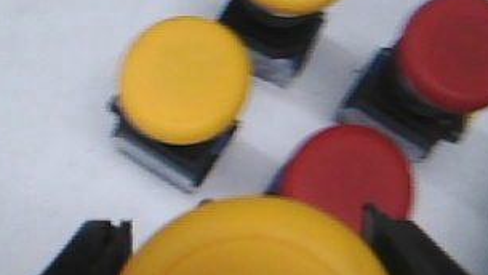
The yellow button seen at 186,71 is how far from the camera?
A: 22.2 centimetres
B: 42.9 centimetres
A: 22.2 centimetres
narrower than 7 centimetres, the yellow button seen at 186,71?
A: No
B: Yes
B: Yes
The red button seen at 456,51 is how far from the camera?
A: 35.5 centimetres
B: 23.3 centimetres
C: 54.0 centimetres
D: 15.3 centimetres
B: 23.3 centimetres
